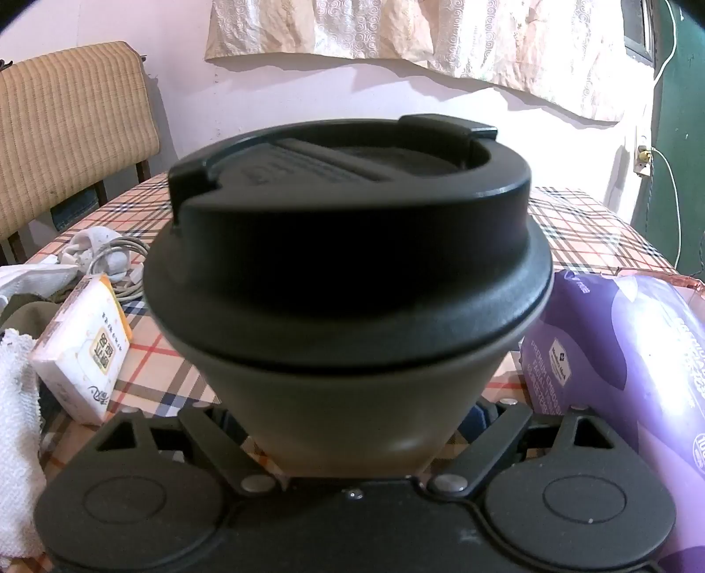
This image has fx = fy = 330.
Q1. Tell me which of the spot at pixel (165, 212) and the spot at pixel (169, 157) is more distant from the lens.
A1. spot at pixel (169, 157)

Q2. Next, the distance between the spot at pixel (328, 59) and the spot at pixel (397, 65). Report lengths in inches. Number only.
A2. 7.7

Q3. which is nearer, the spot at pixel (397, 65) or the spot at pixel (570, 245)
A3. spot at pixel (570, 245)

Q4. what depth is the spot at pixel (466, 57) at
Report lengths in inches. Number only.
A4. 25.6

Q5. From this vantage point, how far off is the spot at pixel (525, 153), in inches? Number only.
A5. 31.7

